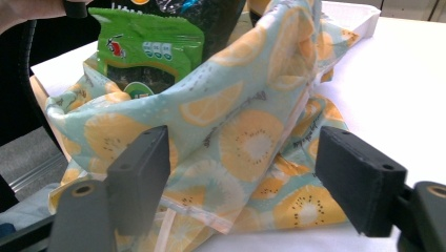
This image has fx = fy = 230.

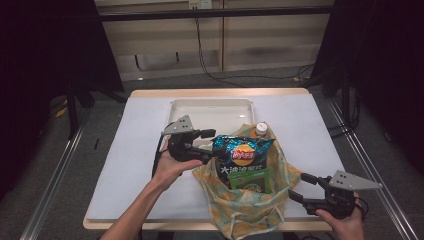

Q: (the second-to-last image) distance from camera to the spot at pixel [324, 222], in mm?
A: It's about 154mm away.
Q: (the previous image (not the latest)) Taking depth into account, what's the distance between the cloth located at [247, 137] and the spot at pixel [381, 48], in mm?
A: It comes to 303mm.
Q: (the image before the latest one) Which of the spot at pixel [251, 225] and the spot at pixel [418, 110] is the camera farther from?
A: Farther: the spot at pixel [418, 110]
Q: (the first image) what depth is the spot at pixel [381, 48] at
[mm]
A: Roughly 331mm from the viewpoint.
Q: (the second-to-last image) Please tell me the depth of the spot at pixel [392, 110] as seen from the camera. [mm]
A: Looks like 239mm.
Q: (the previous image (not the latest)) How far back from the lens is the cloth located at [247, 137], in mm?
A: Roughly 154mm.
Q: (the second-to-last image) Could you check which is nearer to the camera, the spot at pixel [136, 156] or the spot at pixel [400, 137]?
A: The spot at pixel [136, 156], it seems.
